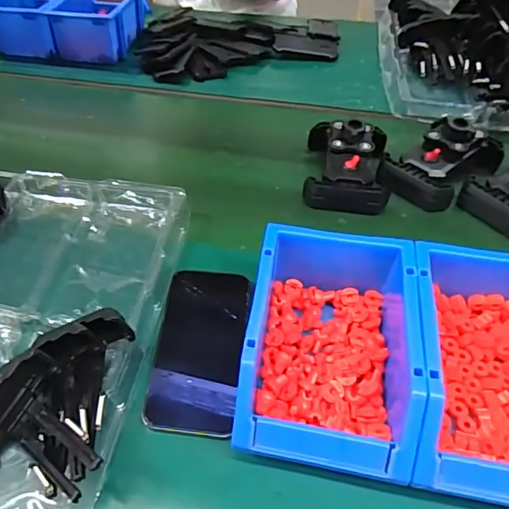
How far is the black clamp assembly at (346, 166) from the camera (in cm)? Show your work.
Edges: (351, 119), (351, 213)
Actual size: about 11.0 cm
Size in pixels = 213 - 119 = 94 px
Focal length: about 480 px
Distance = focal length * actual size / size in pixels = 480 * 11.0 / 94 = 56.2 cm
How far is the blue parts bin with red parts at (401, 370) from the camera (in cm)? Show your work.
Edges: (359, 234), (317, 467)
Actual size: about 18.7 cm
Size in pixels = sqrt((359 - 317)^2 + (467 - 234)^2) = 237 px
Distance = focal length * actual size / size in pixels = 480 * 18.7 / 237 = 37.9 cm
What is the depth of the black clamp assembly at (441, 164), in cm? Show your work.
Edges: (397, 195), (483, 131)
Actual size: about 12.4 cm
Size in pixels = sqrt((483 - 397)^2 + (195 - 131)^2) = 107 px
Distance = focal length * actual size / size in pixels = 480 * 12.4 / 107 = 55.6 cm
